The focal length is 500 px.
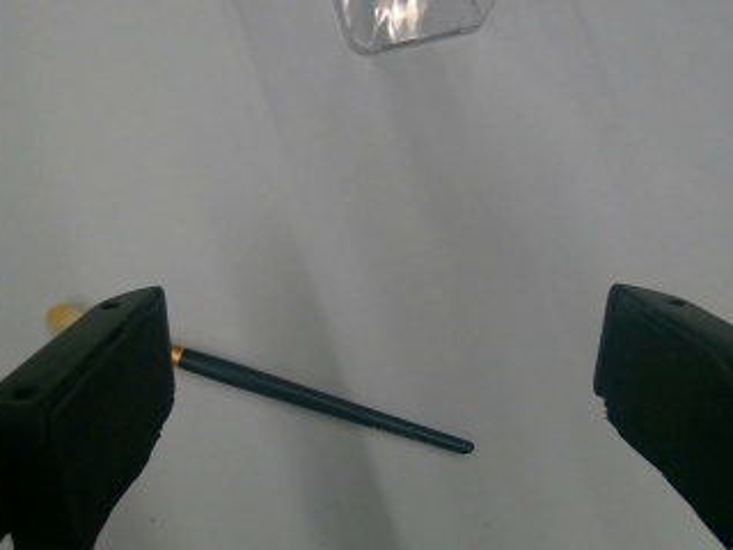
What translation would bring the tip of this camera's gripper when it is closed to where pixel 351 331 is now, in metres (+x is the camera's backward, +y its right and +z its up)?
(-0.075, -0.009, -0.015)

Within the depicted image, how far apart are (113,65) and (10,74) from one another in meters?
0.037

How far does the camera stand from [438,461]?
0.186 m

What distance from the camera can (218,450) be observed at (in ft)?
0.568

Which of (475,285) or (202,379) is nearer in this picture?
(202,379)

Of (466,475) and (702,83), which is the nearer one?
(466,475)

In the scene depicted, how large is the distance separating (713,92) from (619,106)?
0.154 feet

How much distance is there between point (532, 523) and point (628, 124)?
0.553 ft

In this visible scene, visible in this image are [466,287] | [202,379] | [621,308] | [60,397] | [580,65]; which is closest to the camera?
[60,397]

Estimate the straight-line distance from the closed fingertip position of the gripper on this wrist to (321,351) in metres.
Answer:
0.077

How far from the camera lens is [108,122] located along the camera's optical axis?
0.598ft

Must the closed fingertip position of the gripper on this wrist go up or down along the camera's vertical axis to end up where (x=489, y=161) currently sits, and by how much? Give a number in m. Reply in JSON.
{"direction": "up", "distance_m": 0.053}

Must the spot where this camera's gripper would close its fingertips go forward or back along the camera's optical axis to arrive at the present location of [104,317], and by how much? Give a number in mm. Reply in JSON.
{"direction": "back", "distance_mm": 33}

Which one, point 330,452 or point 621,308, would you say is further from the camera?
point 330,452

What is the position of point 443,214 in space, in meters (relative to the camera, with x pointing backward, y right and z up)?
(-0.200, 0.030, 0.024)

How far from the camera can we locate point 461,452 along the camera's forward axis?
0.186 meters

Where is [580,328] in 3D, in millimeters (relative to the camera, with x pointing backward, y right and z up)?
(-203, 85, -22)

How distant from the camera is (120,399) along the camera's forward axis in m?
0.074

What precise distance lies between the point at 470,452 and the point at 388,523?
40mm

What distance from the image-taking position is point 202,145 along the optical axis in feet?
0.614

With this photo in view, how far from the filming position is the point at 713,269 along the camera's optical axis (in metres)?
0.217

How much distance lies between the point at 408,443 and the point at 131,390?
128 mm

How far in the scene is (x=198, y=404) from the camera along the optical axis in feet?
0.571

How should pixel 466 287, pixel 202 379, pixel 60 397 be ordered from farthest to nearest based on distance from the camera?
pixel 466 287, pixel 202 379, pixel 60 397

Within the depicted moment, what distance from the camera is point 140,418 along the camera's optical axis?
80 millimetres

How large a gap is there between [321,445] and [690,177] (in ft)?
0.629

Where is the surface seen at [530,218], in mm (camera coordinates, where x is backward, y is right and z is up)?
(-206, 66, 23)
